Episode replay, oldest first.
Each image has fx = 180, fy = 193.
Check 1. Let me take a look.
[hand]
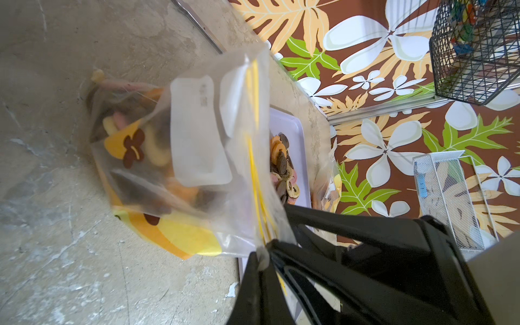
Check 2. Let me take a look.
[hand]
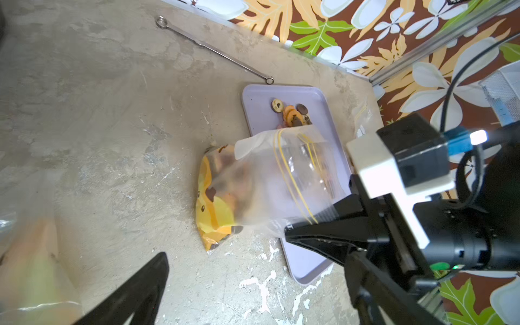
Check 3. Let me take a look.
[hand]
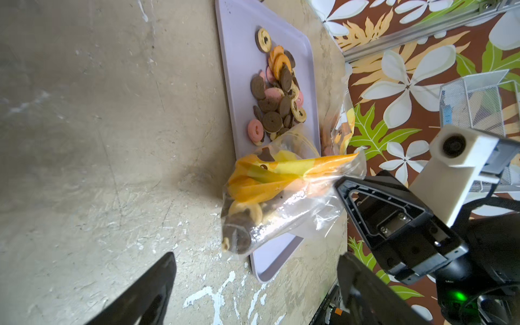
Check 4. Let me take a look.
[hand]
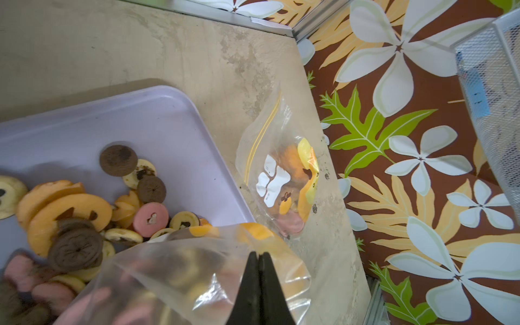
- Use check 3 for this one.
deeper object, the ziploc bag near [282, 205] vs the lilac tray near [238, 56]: the lilac tray
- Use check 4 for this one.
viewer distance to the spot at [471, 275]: 16 inches
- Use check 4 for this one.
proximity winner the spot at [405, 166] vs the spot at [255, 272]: the spot at [255, 272]
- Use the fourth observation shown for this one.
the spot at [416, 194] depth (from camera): 17 inches
